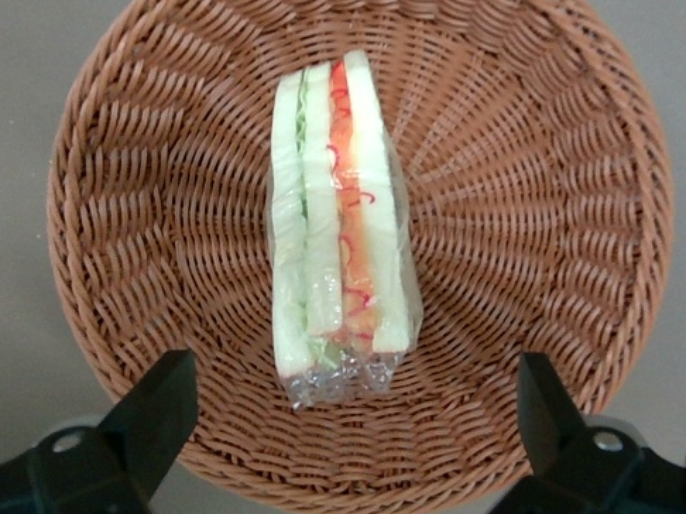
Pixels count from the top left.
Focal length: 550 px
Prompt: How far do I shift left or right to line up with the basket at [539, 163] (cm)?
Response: right by 8.7

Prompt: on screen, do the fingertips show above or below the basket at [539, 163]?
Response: below

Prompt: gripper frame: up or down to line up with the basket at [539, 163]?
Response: up

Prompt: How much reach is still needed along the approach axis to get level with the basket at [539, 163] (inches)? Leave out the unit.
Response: 5.4

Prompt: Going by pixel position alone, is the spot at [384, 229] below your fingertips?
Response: no

